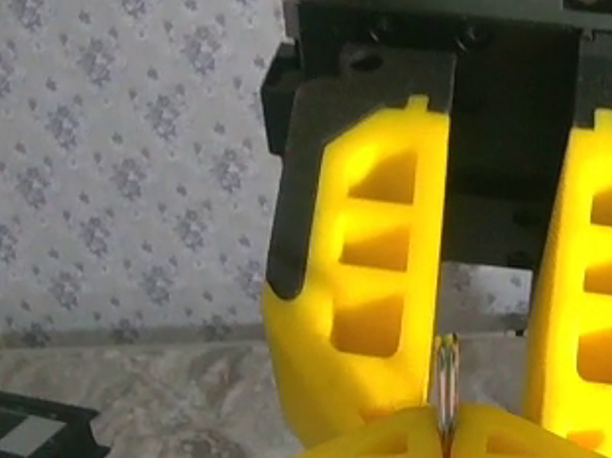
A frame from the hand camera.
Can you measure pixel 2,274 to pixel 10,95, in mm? About 224 mm.
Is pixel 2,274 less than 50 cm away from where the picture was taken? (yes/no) No.
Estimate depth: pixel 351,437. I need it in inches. About 3.3 in.
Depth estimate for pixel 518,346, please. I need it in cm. It's about 71.4 cm away.
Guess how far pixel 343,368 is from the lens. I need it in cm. Looks like 11.0 cm.
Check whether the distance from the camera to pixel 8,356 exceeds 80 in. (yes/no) No.
